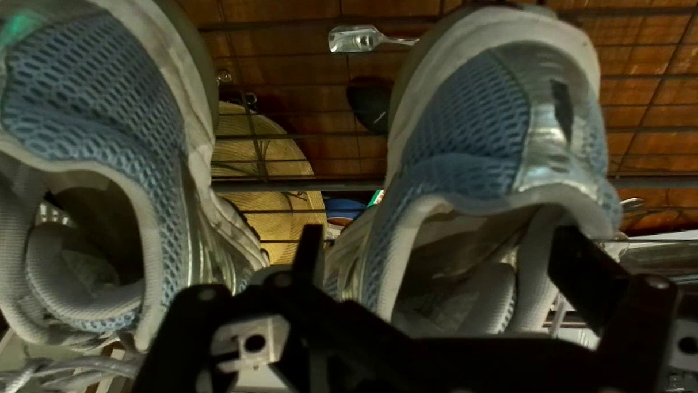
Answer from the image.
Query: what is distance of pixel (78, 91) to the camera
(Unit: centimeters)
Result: 13.1cm
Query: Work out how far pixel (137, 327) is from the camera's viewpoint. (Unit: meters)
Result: 0.167m
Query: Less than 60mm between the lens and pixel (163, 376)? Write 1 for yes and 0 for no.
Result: 0
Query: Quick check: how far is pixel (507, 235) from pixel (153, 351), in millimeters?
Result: 170mm
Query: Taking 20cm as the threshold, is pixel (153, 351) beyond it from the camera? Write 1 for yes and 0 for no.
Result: 0
